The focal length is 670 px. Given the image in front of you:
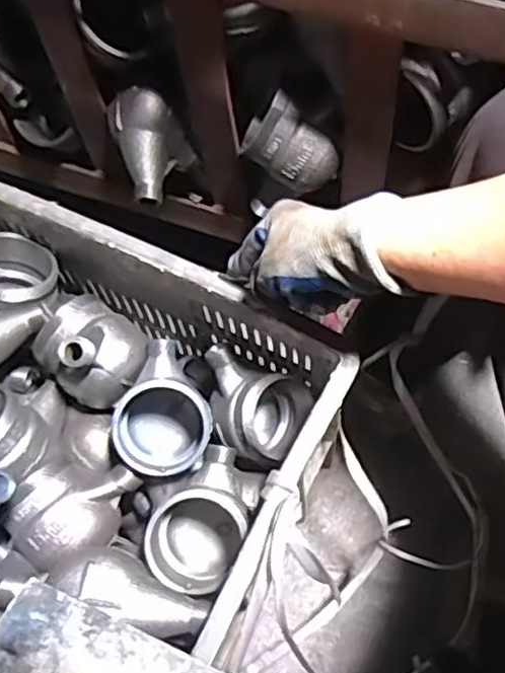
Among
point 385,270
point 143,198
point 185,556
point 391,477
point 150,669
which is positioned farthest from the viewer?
point 391,477

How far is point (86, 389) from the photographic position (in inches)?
24.06

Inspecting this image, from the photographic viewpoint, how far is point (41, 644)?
0.307 metres

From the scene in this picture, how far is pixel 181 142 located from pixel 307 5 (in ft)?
0.729

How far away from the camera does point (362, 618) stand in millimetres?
690

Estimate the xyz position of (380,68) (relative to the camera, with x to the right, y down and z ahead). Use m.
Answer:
(0.096, -0.197, 0.512)

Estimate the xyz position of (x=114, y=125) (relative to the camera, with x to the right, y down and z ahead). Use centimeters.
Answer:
(-12.4, -19.2, 65.8)

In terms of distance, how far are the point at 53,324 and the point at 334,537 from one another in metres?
0.369

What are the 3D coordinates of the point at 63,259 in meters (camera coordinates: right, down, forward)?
(-0.171, -0.068, 0.652)

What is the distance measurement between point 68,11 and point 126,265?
0.204 metres

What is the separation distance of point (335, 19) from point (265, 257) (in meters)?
0.166

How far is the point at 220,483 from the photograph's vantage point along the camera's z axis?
0.550 metres

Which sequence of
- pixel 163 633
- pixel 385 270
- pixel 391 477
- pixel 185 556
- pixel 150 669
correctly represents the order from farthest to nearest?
pixel 391 477 → pixel 185 556 → pixel 163 633 → pixel 385 270 → pixel 150 669

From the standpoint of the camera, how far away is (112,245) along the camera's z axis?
0.588m

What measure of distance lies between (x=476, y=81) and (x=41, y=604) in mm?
450

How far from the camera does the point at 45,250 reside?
661 mm

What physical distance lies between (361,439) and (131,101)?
1.353 ft

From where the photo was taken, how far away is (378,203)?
16.35 inches

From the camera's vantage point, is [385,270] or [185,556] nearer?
[385,270]

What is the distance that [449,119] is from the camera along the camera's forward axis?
52.7cm

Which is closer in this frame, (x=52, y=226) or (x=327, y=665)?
(x=52, y=226)

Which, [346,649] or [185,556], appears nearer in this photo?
[185,556]

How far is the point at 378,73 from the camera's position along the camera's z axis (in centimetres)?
51.7
